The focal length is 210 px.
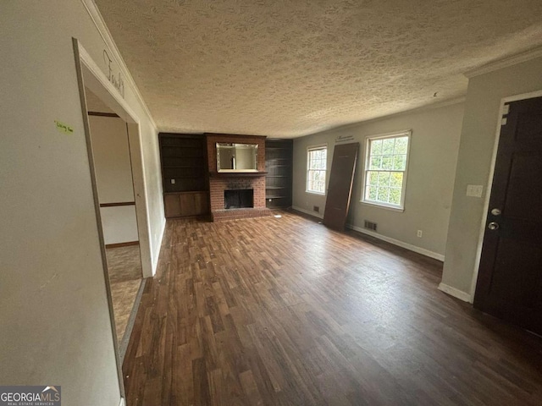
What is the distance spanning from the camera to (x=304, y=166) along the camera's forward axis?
663cm

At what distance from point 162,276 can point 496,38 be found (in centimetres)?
405

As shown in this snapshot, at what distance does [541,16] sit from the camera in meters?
1.33

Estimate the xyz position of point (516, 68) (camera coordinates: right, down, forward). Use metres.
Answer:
(2.17, -1.19, 1.86)

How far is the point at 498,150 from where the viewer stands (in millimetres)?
1985

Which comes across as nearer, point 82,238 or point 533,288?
point 82,238

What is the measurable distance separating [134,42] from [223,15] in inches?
29.4

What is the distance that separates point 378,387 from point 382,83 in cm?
279

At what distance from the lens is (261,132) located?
5.59m

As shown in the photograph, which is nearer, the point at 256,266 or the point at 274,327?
the point at 274,327

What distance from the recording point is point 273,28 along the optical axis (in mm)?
1405

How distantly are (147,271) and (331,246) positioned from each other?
9.67ft

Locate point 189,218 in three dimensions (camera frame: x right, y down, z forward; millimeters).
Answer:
(-2346, 450, 6035)

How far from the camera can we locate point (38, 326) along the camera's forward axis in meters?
0.62

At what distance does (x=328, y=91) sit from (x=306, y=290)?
242cm

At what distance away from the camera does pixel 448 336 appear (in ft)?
5.99

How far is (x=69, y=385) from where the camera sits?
30.2 inches

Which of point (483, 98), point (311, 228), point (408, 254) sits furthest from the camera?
point (311, 228)

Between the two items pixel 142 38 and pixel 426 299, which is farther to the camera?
pixel 426 299

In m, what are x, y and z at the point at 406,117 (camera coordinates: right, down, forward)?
(2.36, -1.48, 3.65)

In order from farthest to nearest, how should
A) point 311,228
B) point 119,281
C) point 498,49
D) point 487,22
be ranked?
point 311,228 → point 119,281 → point 498,49 → point 487,22

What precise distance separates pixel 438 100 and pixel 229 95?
118 inches

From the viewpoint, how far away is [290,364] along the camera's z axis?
1563mm
